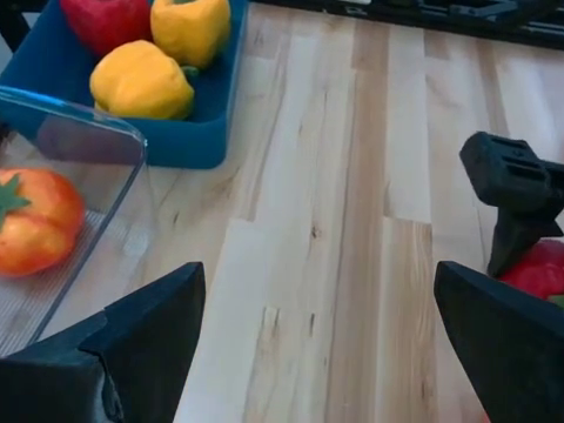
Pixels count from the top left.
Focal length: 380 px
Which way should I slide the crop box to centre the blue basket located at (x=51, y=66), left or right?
left
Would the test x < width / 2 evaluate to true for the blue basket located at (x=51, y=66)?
yes
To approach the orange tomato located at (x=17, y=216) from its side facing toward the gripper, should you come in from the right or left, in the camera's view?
right
